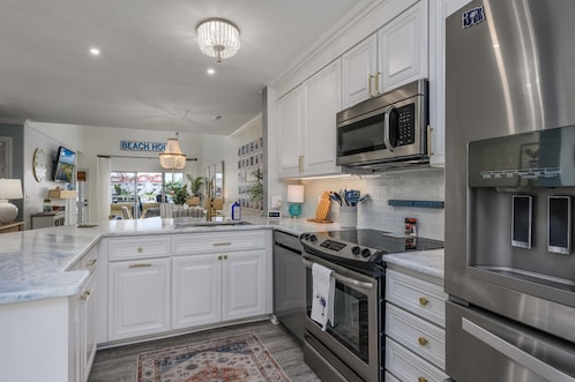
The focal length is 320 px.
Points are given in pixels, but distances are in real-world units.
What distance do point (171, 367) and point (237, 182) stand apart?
4.72m

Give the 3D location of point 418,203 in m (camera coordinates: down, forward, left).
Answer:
(0.08, 2.17, -0.87)

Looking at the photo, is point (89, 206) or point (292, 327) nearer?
point (292, 327)

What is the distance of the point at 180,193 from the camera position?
9.42 m

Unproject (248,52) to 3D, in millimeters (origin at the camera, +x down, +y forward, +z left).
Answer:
(-1279, 2923, 363)

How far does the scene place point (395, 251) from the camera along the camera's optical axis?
5.39 ft

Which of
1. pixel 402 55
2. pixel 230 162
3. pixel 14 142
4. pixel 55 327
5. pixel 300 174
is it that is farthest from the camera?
pixel 230 162

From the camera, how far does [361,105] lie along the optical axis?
86.0 inches

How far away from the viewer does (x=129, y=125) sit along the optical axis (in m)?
5.72

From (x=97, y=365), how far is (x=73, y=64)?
9.05 ft

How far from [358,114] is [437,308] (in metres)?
1.34

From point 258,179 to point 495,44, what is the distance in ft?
14.6

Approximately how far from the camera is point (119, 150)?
9.25 meters

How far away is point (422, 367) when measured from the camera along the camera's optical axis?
4.57ft

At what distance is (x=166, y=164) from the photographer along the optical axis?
612 centimetres

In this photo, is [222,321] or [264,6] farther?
[222,321]

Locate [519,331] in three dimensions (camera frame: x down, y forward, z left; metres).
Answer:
(0.38, 0.88, -0.62)

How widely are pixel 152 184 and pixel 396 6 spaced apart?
9.45 metres

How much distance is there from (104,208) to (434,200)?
30.9ft

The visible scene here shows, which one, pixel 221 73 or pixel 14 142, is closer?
pixel 221 73

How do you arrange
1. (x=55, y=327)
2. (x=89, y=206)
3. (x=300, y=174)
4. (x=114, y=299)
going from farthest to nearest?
(x=89, y=206) > (x=300, y=174) > (x=114, y=299) > (x=55, y=327)

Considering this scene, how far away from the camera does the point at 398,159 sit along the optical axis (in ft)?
6.42

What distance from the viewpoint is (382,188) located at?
100 inches
